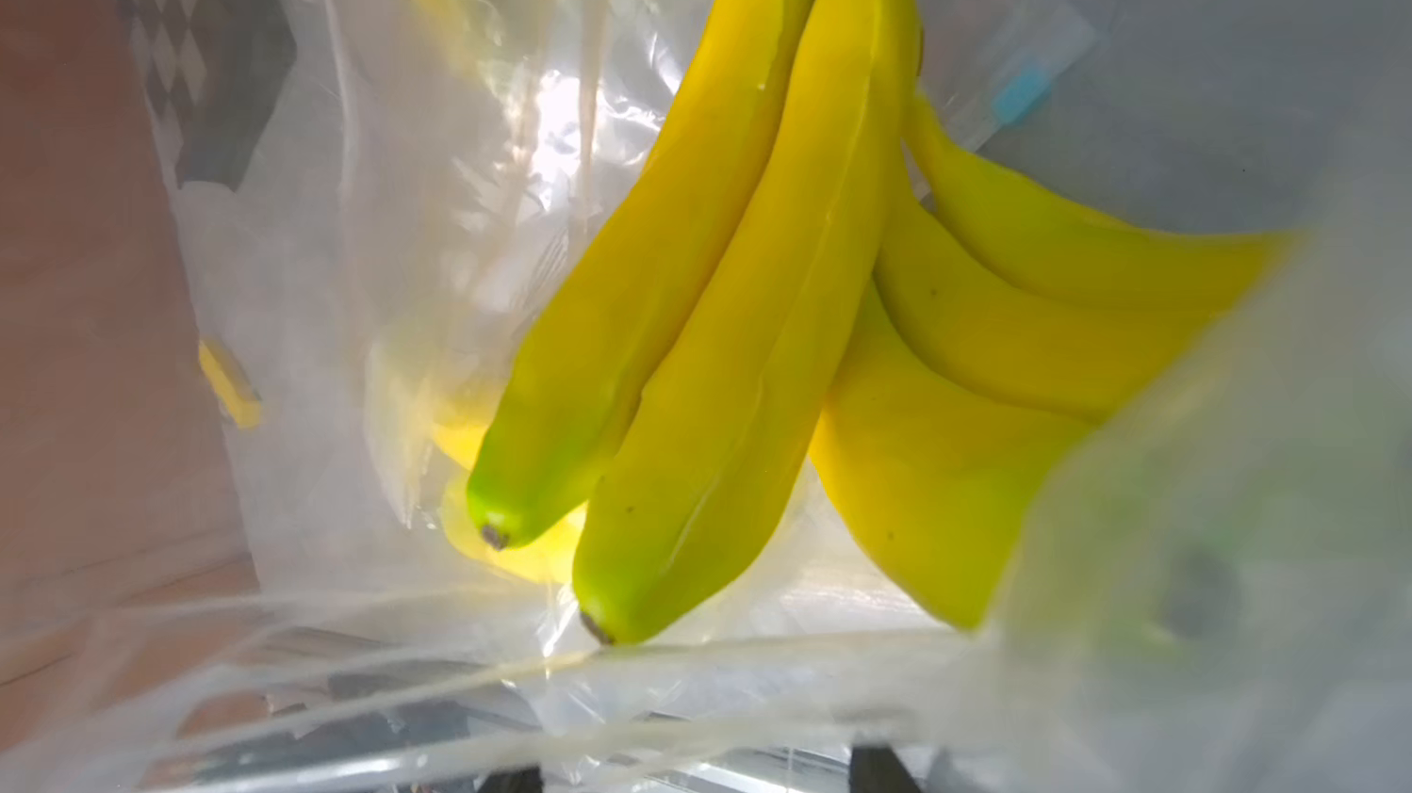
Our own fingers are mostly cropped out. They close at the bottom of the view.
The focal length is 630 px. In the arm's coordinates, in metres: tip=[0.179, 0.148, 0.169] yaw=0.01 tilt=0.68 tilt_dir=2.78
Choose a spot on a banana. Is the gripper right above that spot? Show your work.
Banana: at (691, 498)
Where the gripper would land: (984, 488)
Offset right in the picture ≈ -0.015 m
Offset up in the picture ≈ 0.034 m
Picture right, in the arm's axes = (cos(yaw), sin(yaw)) = (cos(0.01), sin(0.01)) = (1.000, 0.010)
Picture up, in the arm's axes = (-sin(yaw), cos(yaw)) = (-0.010, 1.000)
Move = offset right × picture right + offset up × picture up = -0.015 × (1.000, 0.010) + 0.034 × (-0.010, 1.000) = (-0.015, 0.034) m
Goal = tip + move = (0.179, 0.148) + (-0.015, 0.034) = (0.164, 0.182) m
Distance to move = √((-0.015)² + 0.034²) = 0.037 m
Lined up (within 0.02 m)? 0.037 ≥ 0.02, so no
